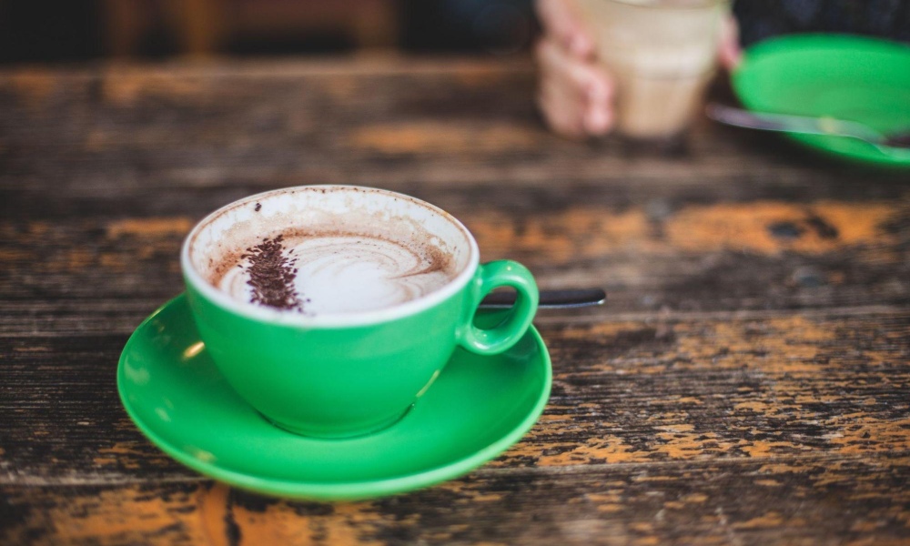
Is the green coffee cup @ 342,303 more than 2.6 in in width? True or false? True.
What's the overall length of the green saucer @ 310,463 (inches)? Approximately 6 in.
farther from camera: the metal spoon @ 551,298 or the green coffee cup @ 342,303? The metal spoon.
What's the straight distance from the green coffee cup @ 342,303 over to the green saucer @ 310,463 (inches)? Approximately 2 in.
At what distance from the camera does the cup rim @ 325,318 appear (inches)? Approximately 13 in.
Can you estimate how long the cup rim @ 325,318 is (inches)? Approximately 4 in.
